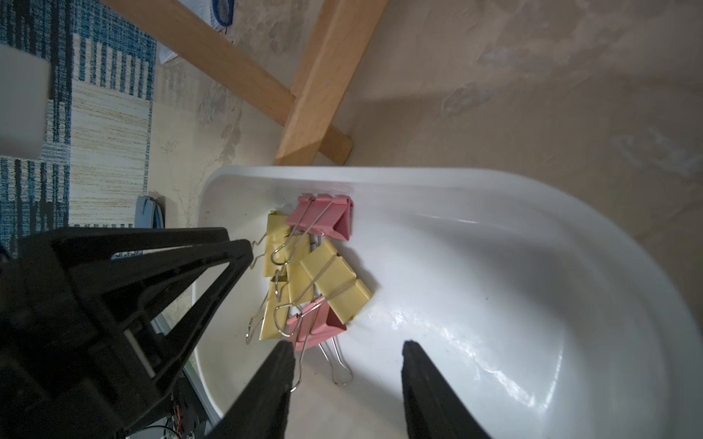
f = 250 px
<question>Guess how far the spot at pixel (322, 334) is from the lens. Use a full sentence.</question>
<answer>The spot at pixel (322, 334) lies at roughly 7.0 in from the camera.</answer>
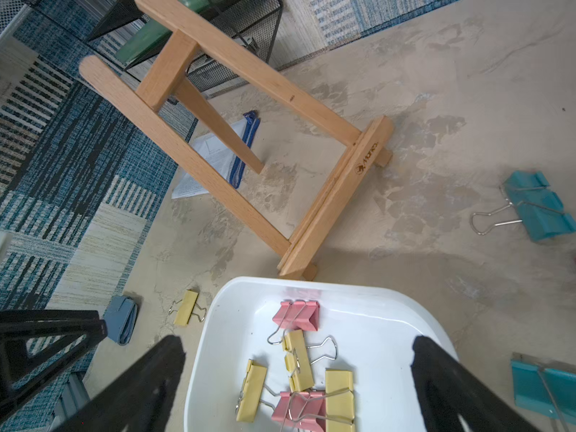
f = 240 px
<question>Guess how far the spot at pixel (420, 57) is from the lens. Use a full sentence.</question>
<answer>The spot at pixel (420, 57) lies at roughly 12.5 in from the camera.</answer>
